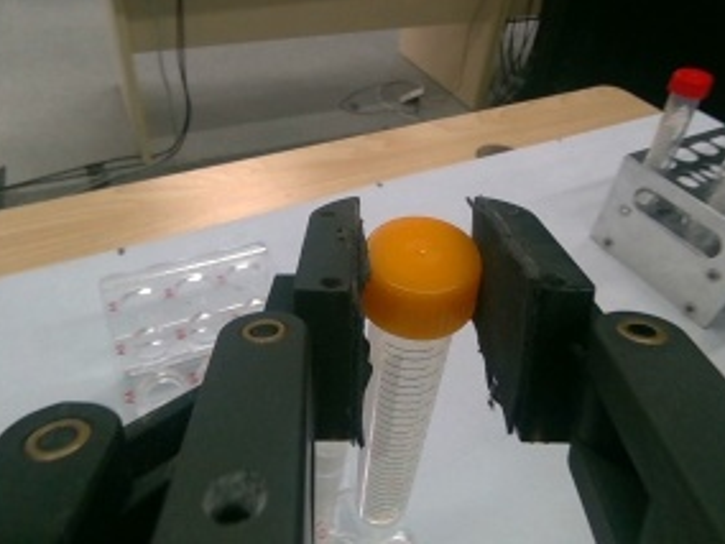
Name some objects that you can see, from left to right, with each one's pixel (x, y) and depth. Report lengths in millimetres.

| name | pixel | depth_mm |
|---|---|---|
| clear plastic blister pack | [164, 320] | 239 |
| red-capped test tube | [687, 88] | 330 |

